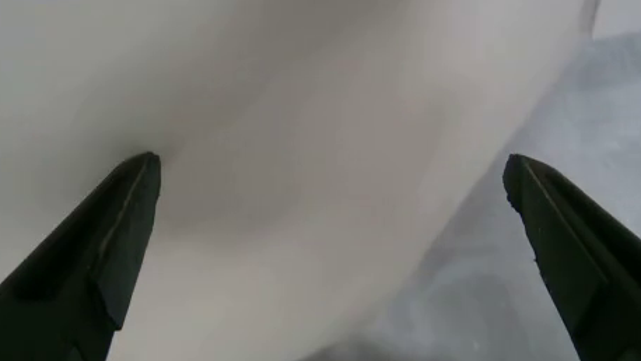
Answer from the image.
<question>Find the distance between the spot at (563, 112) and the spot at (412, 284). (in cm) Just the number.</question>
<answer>31.0</answer>
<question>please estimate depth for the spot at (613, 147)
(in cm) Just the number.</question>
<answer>58.3</answer>
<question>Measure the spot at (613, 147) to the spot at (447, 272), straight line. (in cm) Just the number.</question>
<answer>26.3</answer>
